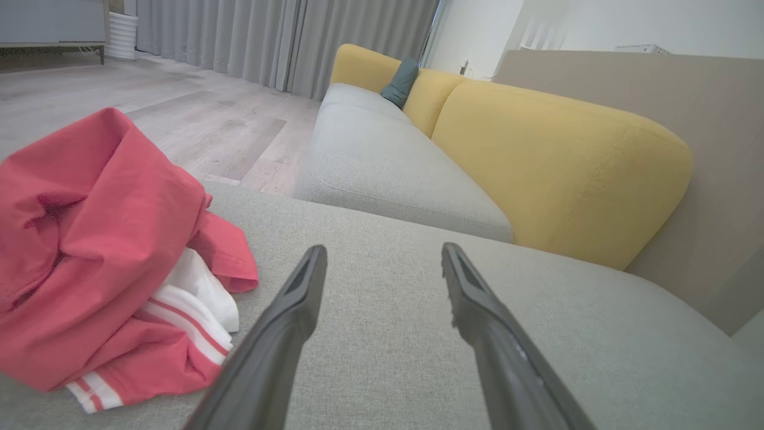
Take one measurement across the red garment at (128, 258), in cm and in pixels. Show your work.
Actual span ≈ 18.6 cm
Endpoints: (128, 119), (128, 404)
Span in pixels = 404 - 119 = 285 px
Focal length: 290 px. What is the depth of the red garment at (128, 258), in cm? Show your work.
Distance from the camera = focal length · actual span / span in pixels = 290 · 18.6 / 285 = 18.9 cm
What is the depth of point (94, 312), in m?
0.162
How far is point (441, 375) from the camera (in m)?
0.246
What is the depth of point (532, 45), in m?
1.691
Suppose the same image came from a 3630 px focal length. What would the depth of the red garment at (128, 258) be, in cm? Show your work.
Distance from the camera = focal length · actual span / span in pixels = 3630 · 18.6 / 285 = 236.9 cm
